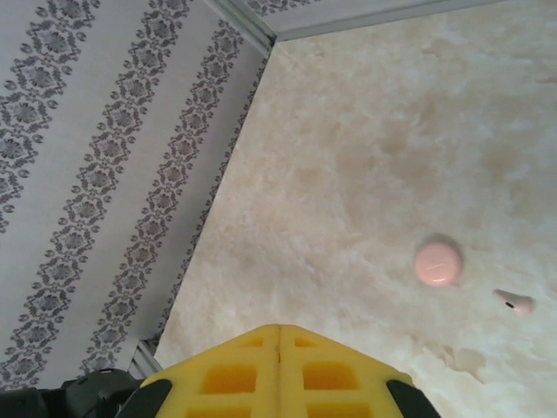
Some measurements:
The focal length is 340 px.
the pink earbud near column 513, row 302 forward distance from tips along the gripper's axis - 0.19 meters
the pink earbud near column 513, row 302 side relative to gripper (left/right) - right
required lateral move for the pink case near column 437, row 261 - right
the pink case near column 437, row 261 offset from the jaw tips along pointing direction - 0.24 meters
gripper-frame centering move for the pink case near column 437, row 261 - right by 0.17 meters and down by 0.14 meters
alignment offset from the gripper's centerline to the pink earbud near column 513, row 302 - right by 0.23 meters and down by 0.15 meters
